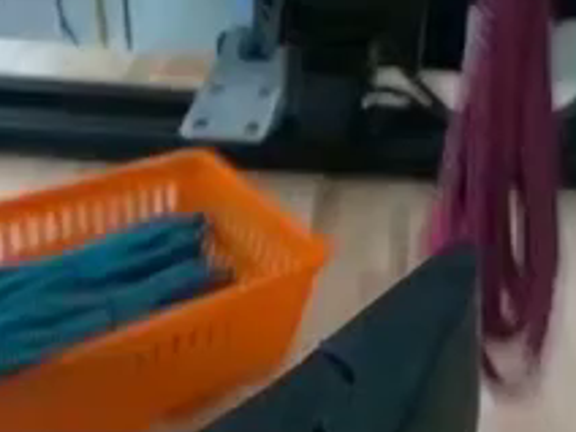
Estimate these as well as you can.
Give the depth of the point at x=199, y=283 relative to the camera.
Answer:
The depth is 0.403 meters.
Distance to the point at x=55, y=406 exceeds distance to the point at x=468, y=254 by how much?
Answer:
The point at x=55, y=406 sits 0.232 meters further back.
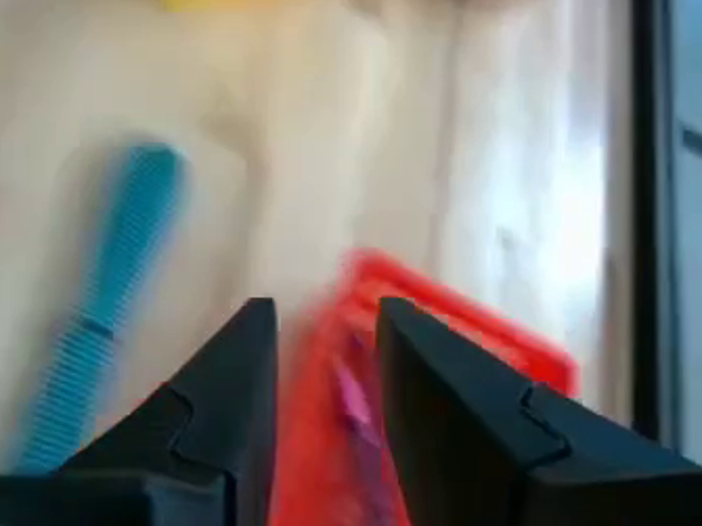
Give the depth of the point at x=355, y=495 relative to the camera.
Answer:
The depth is 0.275 meters.
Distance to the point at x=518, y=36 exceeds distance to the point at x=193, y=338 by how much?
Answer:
The point at x=518, y=36 sits 0.137 meters further back.
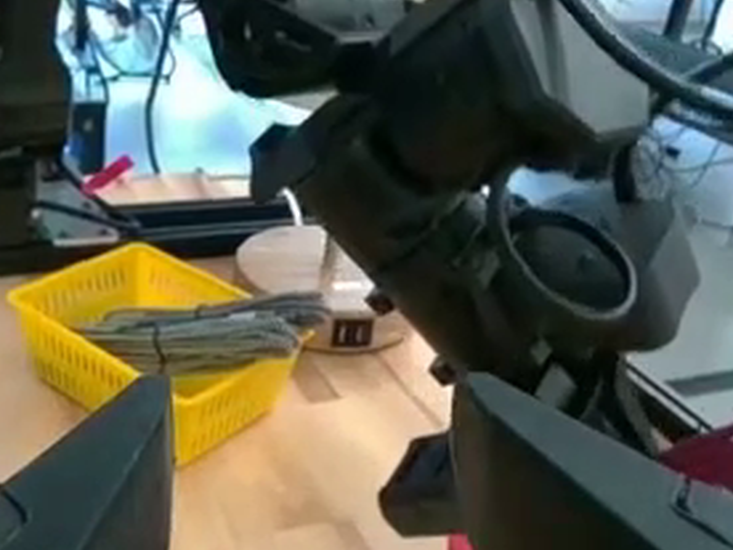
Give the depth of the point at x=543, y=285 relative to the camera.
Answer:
The depth is 0.320 meters.
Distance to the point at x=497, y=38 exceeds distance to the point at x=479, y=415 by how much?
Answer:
The point at x=497, y=38 sits 0.162 meters further back.
